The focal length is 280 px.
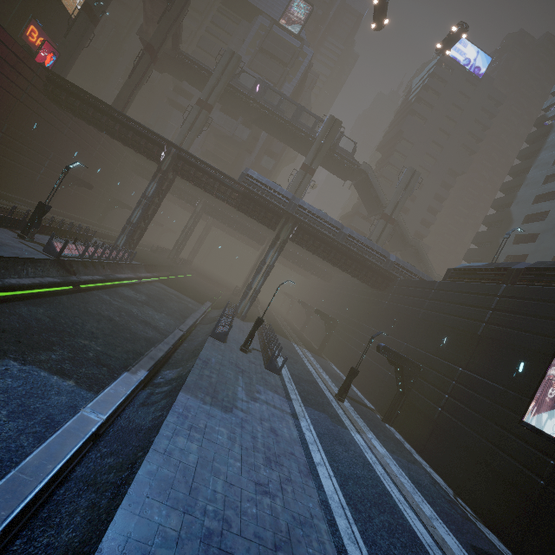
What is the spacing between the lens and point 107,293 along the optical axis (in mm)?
18781

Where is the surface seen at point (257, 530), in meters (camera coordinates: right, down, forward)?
(-0.42, 5.47, 6.00)

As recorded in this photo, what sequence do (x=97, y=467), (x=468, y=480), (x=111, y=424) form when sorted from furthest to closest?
(x=468, y=480) > (x=111, y=424) > (x=97, y=467)

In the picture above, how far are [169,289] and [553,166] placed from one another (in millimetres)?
51308

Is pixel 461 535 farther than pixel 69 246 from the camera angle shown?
No

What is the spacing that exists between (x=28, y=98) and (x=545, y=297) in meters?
42.1

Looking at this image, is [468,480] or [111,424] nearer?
[111,424]

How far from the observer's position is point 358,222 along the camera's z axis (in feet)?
178

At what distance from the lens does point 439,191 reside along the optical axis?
2277 inches

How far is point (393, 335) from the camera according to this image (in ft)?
84.4

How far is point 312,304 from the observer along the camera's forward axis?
5350cm

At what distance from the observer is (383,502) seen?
9.74 m

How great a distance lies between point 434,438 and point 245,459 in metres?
14.3

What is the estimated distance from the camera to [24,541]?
4.68m

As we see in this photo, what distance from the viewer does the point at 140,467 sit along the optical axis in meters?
6.02

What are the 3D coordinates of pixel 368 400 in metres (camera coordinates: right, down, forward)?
(7.97, 10.69, 24.17)

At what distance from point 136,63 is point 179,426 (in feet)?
128

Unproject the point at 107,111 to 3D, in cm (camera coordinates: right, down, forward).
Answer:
(-1602, -1569, 2622)

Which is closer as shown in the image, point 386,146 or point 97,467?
point 97,467

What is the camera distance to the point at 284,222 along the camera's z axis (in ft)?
95.9

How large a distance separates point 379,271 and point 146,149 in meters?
26.8

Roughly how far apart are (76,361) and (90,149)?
118 feet

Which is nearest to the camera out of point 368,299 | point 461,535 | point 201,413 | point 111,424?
point 111,424
